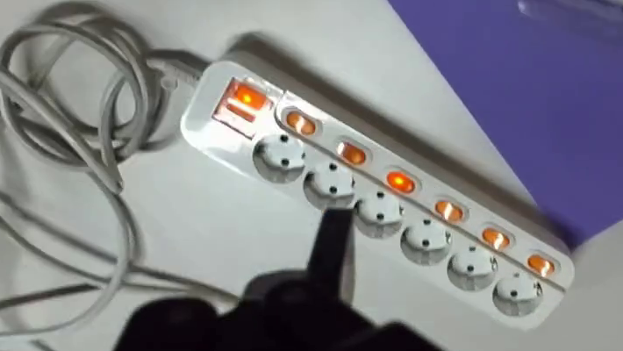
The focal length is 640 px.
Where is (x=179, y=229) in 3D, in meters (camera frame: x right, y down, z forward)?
(-0.107, 0.044, 0.556)

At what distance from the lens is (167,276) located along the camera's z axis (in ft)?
1.888

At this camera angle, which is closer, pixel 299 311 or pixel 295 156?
pixel 299 311

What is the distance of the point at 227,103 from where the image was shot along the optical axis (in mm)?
467

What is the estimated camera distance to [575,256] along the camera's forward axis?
503mm

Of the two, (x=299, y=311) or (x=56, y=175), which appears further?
(x=56, y=175)

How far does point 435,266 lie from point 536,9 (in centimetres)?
20.5

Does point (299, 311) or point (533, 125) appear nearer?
point (299, 311)

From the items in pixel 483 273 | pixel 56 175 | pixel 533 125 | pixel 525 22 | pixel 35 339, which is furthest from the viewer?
pixel 35 339

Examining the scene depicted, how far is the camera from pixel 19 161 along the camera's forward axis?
556 millimetres

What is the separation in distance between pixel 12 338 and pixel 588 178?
51.4cm

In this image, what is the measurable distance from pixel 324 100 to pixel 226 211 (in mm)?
134

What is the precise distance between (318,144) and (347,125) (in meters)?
0.026

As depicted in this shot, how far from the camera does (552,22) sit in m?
0.435

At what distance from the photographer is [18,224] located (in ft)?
1.902

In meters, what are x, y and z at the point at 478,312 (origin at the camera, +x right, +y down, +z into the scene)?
(0.143, 0.118, 0.539)

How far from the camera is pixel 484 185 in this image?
494 millimetres

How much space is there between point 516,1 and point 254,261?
297 millimetres

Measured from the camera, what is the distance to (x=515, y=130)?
18.58 inches

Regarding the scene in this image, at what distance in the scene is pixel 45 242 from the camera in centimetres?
58.2

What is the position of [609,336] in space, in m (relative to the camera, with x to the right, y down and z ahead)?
(0.256, 0.140, 0.526)

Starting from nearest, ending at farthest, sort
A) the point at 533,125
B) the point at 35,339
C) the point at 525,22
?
1. the point at 525,22
2. the point at 533,125
3. the point at 35,339

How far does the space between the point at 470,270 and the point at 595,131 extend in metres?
0.146
